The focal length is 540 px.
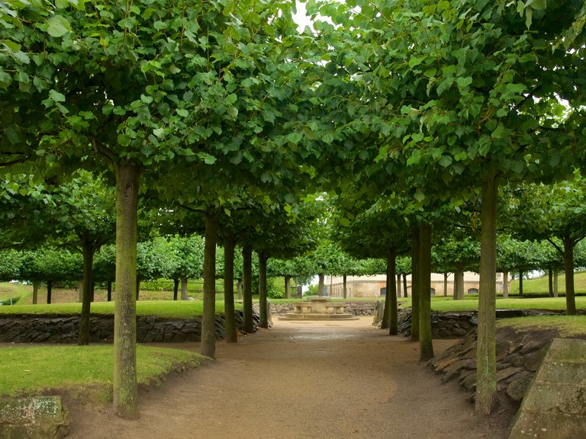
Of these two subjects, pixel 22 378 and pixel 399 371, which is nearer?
pixel 22 378

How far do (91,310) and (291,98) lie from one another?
15636 millimetres

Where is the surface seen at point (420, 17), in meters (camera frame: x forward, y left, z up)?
(5.83, -1.39, 2.20)

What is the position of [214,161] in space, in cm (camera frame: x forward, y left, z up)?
(606, 87, 64)

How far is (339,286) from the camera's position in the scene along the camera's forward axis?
66.4 meters

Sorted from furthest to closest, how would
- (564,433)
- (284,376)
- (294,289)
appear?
(294,289) > (284,376) > (564,433)

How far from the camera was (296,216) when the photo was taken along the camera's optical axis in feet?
44.1

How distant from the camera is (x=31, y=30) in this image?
5343 mm

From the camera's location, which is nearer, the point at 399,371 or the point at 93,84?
the point at 93,84

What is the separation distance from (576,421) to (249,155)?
4557mm

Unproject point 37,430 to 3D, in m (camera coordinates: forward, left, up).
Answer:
(5.54, 2.55, -2.12)

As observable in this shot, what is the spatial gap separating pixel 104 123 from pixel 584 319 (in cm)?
792

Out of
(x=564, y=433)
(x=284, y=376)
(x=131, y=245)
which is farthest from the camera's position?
(x=284, y=376)

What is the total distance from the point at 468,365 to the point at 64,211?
379 inches

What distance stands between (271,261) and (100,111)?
3150cm

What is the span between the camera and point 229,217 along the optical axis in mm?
13422

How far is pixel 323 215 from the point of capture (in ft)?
48.1

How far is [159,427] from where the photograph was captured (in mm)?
6479

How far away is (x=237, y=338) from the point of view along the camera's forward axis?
18.9 metres

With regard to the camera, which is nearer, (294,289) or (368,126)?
(368,126)

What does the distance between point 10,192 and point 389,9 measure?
29.8ft

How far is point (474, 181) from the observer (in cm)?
696

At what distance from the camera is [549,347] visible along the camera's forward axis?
5.97 metres
